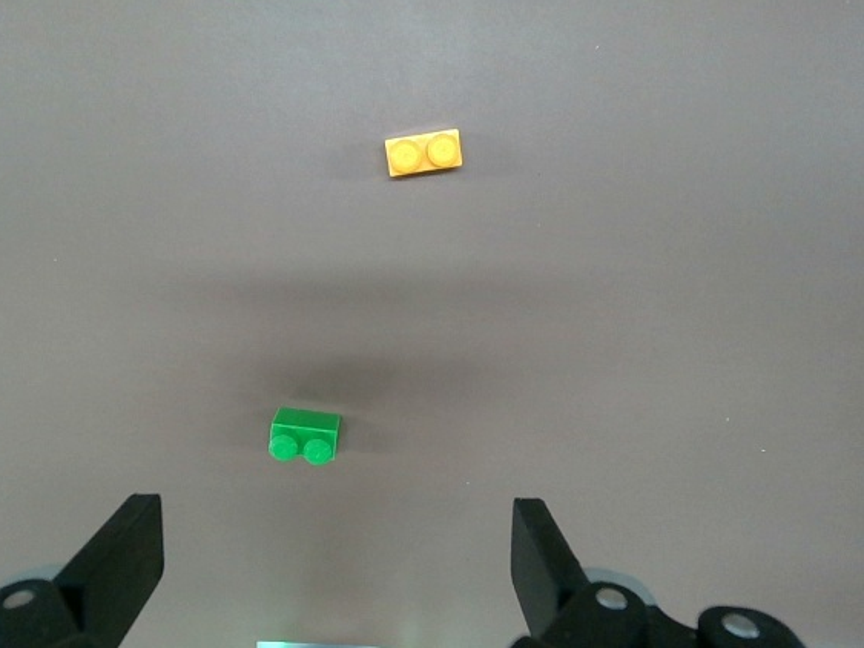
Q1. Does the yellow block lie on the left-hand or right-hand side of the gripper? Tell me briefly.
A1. The yellow block is positioned to the gripper's right.

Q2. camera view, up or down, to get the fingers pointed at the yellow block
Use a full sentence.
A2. The gripper, to aim squarely at the yellow block, must move in the image up.

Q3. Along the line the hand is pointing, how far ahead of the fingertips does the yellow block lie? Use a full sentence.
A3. In the gripper's forward direction, the gap from the tips to the yellow block measures 36.1 cm.

